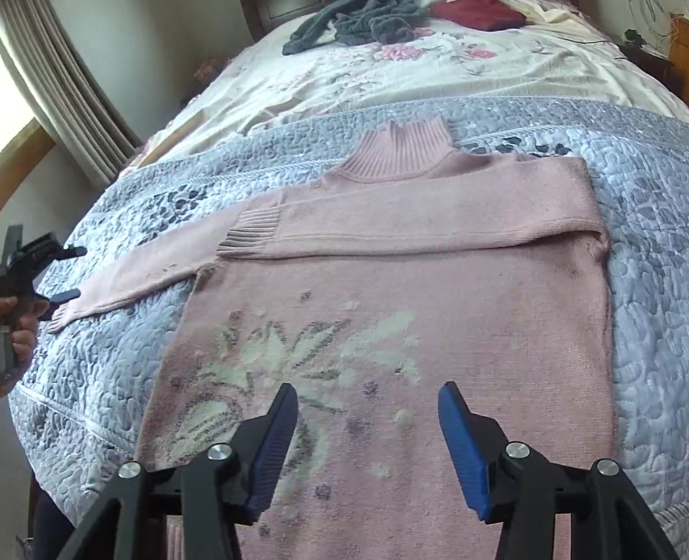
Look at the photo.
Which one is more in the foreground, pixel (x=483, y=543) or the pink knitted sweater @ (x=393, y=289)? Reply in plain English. Pretty sure it's pixel (x=483, y=543).
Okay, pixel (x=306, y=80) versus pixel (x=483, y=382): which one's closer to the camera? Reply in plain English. Pixel (x=483, y=382) is closest.
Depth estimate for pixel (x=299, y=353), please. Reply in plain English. 11.0 inches from the camera.
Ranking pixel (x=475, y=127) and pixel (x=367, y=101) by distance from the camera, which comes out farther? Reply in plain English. Pixel (x=367, y=101) lies farther out.
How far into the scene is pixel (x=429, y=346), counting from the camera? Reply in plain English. About 9.5 inches from the camera.
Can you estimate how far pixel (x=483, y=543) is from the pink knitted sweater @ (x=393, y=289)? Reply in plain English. About 8.8 inches.
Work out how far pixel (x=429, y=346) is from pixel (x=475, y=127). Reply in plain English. Roughly 14.9 inches.
